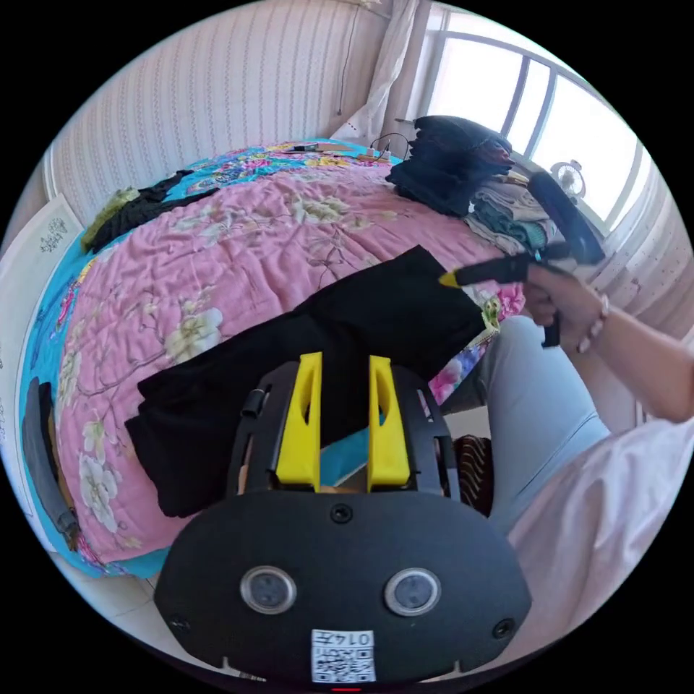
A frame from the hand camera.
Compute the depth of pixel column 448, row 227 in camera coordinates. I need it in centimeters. 54.1 centimeters
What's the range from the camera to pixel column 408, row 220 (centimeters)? 50.9 centimeters
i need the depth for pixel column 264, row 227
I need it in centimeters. 43.2 centimeters
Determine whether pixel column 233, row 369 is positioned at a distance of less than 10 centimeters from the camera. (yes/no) no
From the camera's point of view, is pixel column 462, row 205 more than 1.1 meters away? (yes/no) no
